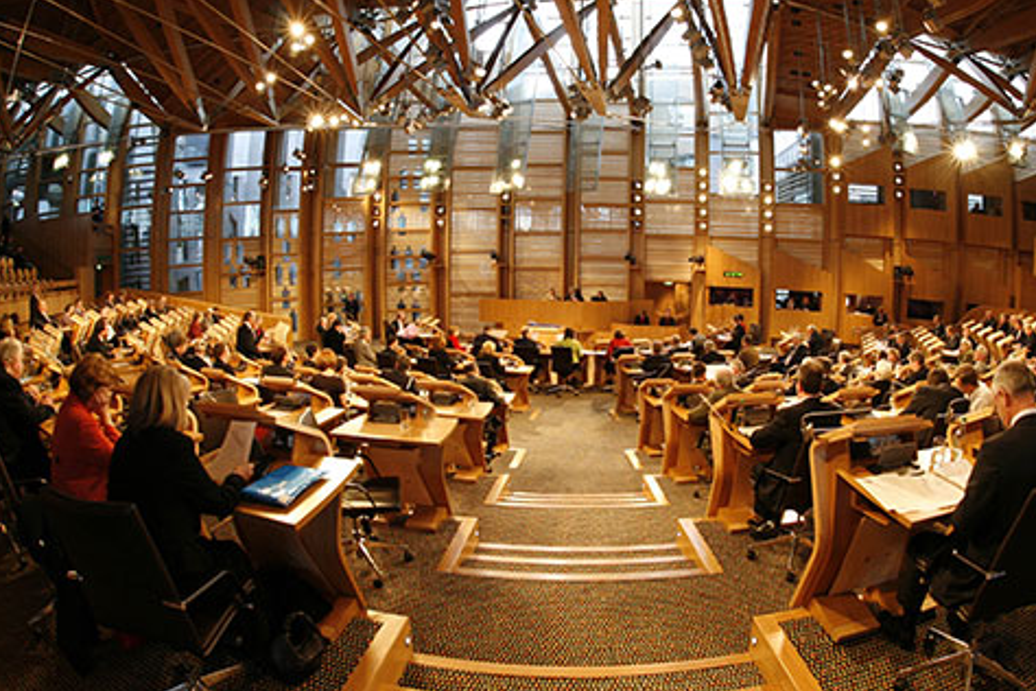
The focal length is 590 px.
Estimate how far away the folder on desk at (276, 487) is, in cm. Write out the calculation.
Edges: (251, 503), (314, 467)
Physical size ≈ 31.8 cm
Size in pixels = √((314 − 251)² + (503 − 467)²) = 73 px
Distance from the camera = focal length × physical size ÷ size in pixels = 590 × 31.8 ÷ 73 = 257.0 cm
